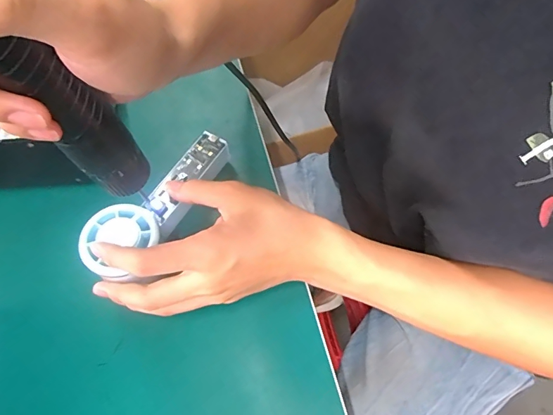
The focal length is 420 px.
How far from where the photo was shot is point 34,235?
1.289ft

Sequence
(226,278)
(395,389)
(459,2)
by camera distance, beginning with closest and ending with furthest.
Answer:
1. (459,2)
2. (226,278)
3. (395,389)

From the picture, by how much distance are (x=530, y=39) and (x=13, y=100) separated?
0.782ft

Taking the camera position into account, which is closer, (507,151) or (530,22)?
(530,22)

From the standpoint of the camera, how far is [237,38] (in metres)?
0.281

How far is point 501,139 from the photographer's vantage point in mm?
247

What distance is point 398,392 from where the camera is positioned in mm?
415

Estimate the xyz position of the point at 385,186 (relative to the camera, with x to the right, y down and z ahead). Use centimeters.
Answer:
(10.1, -2.0, 39.2)

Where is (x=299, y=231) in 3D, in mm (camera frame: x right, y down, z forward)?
(17, 18, 308)

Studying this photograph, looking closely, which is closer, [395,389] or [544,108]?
[544,108]

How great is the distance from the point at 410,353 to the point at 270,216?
24.9cm

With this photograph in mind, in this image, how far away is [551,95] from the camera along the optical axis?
0.684 ft

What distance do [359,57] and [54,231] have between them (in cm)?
31.6

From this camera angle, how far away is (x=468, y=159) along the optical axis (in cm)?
28.8

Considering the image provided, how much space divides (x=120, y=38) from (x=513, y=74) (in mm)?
196

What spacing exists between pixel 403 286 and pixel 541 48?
0.556ft

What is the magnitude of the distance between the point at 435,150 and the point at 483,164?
0.149 feet

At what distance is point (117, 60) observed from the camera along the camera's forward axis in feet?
0.563

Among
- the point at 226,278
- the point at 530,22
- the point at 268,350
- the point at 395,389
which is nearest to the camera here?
the point at 530,22

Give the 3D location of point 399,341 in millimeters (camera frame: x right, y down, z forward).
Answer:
(135, 147, 460)

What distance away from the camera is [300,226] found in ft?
1.013

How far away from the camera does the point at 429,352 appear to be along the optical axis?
17.10 inches

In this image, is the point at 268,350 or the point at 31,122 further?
the point at 268,350
